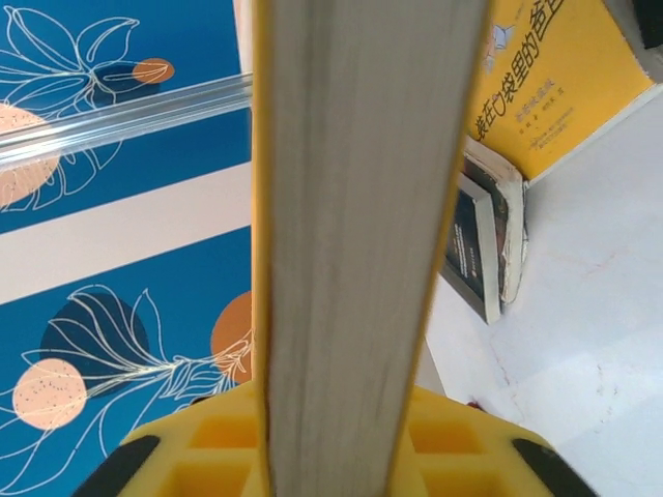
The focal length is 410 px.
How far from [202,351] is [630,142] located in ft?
2.008

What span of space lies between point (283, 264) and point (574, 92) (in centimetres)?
23.9

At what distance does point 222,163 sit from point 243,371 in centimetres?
35.0

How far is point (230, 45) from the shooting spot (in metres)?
0.590

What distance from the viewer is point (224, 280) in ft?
2.206

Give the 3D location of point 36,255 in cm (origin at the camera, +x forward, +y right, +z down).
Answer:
(64.5, -46.8, 1.1)

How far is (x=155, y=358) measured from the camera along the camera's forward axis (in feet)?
2.112

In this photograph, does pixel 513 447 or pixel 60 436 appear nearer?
pixel 513 447

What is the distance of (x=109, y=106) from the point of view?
0.627 m

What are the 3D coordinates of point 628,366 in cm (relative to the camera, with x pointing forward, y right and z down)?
(26.2, 19.4, 7.6)

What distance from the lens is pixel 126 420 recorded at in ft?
2.053

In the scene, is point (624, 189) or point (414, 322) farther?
point (624, 189)

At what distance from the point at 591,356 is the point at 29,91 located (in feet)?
2.332

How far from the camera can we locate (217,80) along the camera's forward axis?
65.9cm

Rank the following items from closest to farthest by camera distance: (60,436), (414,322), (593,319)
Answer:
(414,322) < (593,319) < (60,436)

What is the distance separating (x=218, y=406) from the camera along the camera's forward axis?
7.4 centimetres

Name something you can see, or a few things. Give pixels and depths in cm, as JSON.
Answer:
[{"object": "yellow book", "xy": [549, 83], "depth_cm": 23.3}, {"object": "dark book", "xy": [482, 249], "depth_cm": 32.7}]

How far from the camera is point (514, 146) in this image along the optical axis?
280 millimetres
